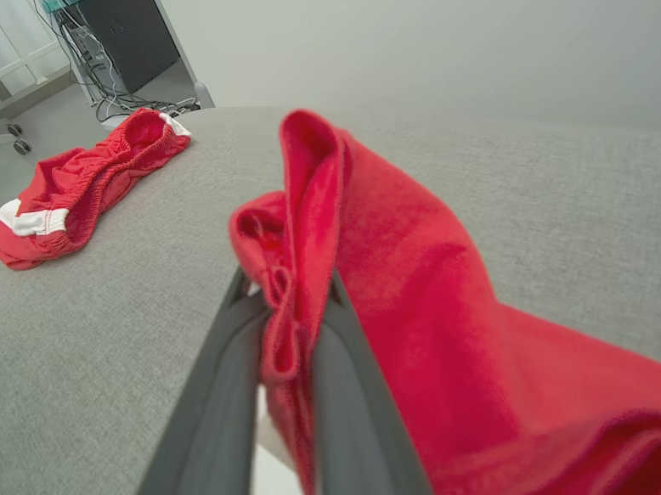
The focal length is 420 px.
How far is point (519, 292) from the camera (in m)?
0.188
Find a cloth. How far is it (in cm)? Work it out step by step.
Position in the image: (83, 179)
Edges: (2, 261), (156, 112)
Apparent span = √((156 − 2)² + (261 − 112)²) = 214 px
Actual span ≈ 20.8 cm
Distance = focal length × actual span / apparent span = 420 × 20.8 / 214 = 40.8 cm
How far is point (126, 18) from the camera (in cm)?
196.3
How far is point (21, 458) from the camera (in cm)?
21.5
